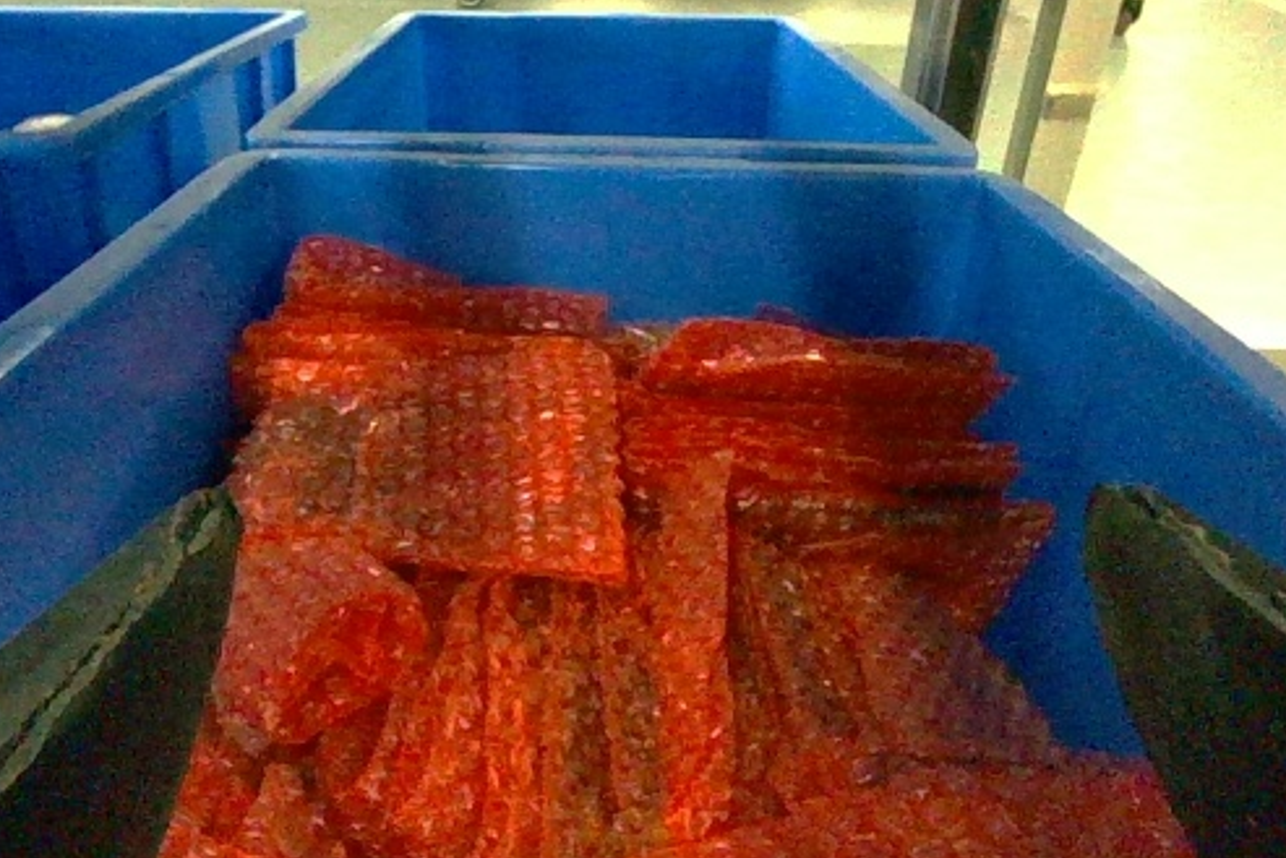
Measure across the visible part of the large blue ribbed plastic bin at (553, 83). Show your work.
Actual size ≈ 35.2 cm
Edge pixels: (320, 78), (897, 91)
Size in pixels = sqrt((897 - 320)^2 + (91 - 78)^2) = 577 px
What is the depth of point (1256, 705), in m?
0.080
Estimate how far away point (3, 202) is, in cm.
48.7
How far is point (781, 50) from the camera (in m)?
0.891
